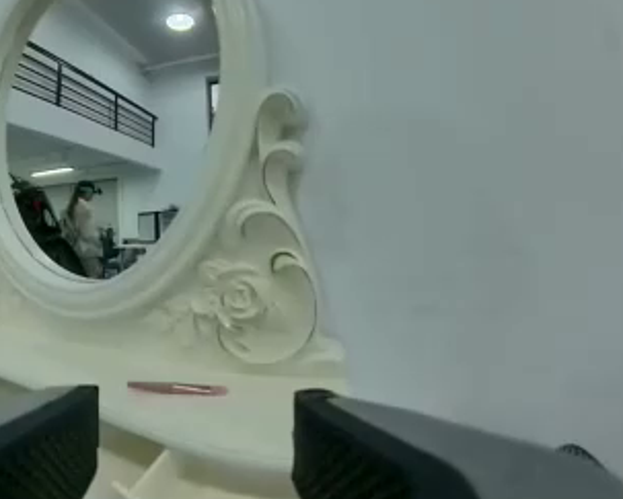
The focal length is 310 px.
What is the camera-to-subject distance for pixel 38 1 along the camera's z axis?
308 millimetres

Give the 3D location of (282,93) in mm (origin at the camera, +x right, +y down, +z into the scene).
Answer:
(-23, -165, 312)

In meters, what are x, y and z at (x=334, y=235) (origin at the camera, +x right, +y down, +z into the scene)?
(0.026, -0.016, 0.369)

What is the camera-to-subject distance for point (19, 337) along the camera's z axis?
0.332 metres

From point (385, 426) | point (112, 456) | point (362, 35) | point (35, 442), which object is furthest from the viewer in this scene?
point (362, 35)

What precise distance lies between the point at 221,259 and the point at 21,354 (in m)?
0.315

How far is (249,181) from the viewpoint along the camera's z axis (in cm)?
33.2

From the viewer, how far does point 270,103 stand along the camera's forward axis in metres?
0.316

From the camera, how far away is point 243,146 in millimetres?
323

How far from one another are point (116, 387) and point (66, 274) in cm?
21.8

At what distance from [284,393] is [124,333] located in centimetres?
22.3

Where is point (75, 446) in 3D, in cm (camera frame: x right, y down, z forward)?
(-6.8, 6.5, 6.9)

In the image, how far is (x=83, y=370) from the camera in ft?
0.959

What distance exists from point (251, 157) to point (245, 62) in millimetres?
114

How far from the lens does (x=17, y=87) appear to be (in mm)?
346

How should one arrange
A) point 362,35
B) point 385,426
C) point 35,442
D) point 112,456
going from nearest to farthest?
point 35,442 → point 385,426 → point 112,456 → point 362,35

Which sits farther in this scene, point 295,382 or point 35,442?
point 295,382

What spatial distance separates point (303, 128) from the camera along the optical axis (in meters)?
0.345

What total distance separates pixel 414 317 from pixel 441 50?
31.5 cm

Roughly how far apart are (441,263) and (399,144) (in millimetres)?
142

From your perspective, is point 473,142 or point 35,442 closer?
point 35,442

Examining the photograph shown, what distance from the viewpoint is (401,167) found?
360 millimetres

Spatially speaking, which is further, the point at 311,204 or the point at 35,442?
the point at 311,204
